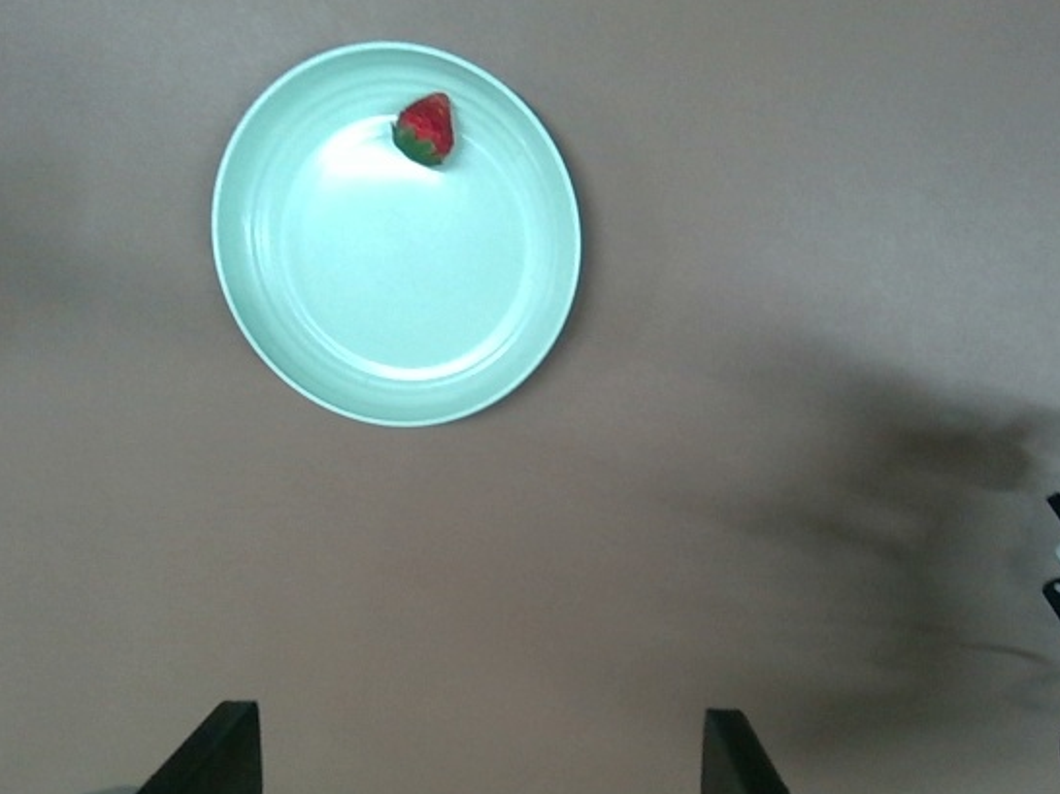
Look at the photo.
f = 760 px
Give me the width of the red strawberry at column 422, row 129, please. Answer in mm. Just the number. 30
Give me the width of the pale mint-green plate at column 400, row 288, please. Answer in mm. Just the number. 197
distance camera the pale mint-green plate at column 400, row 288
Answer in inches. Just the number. 16.9
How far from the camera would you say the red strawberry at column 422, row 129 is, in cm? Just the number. 37.8
